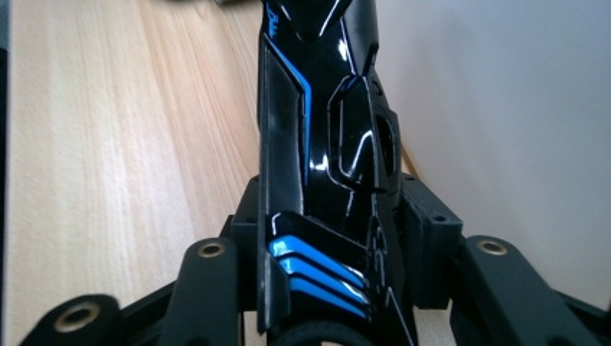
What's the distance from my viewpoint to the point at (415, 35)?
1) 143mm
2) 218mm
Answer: 2
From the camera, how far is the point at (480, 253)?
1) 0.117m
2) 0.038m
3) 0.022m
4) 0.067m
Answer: 4
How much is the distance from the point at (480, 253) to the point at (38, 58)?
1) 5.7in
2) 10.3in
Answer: 2
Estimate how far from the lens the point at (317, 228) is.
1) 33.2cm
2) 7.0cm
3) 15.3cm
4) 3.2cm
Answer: 2
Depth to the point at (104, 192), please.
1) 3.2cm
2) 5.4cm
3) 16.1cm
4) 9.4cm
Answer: 3
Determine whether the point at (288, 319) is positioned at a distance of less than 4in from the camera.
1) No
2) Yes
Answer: 2
